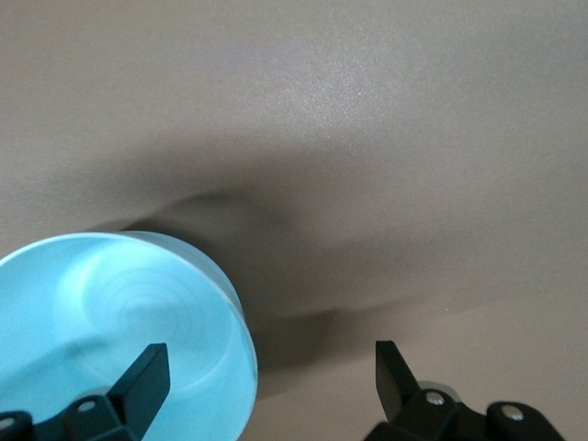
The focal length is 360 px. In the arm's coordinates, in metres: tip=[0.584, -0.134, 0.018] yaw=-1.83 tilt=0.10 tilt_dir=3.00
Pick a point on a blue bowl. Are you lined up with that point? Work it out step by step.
Blue bowl: at (88, 298)
Spot straight below the gripper: (275, 322)
Offset right in the image ~ -0.096 m
Offset up in the image ~ 0.018 m
Image right, in the arm's axes = (cos(yaw), sin(yaw)) = (cos(-1.83), sin(-1.83)) = (-0.256, -0.967)
Image up, in the arm's axes = (-sin(yaw), cos(yaw)) = (0.967, -0.256)
Move = offset right * image right + offset up * image up = -0.096 * (-0.256, -0.967) + 0.018 * (0.967, -0.256) = (0.042, 0.088) m
Goal = tip + move = (0.584, -0.134) + (0.042, 0.088) = (0.626, -0.046) m
Length of the move = sqrt(0.042**2 + 0.088**2) = 0.098 m
Lined up (within 0.02 m)? 0.098 >= 0.02, so no
